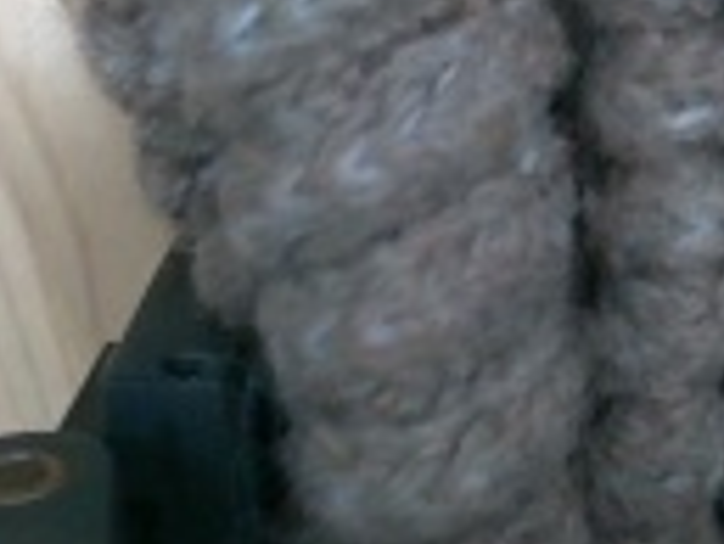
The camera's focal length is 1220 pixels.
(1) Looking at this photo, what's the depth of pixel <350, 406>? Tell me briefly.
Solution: The depth of pixel <350, 406> is 7.6 cm.
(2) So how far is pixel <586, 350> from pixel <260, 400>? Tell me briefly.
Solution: A string stretched from pixel <586, 350> to pixel <260, 400> would measure 2.2 cm.
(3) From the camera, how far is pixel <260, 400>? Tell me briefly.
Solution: Looking through the camera, pixel <260, 400> is about 8.0 cm away.
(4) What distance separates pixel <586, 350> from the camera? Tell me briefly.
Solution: From the viewpoint of this photo, pixel <586, 350> is 8.1 cm away.
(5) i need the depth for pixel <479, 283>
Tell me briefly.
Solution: Pixel <479, 283> is at a depth of 7.6 cm.
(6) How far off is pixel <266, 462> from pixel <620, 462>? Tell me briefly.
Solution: Pixel <620, 462> and pixel <266, 462> sit about 2.3 cm from each other.
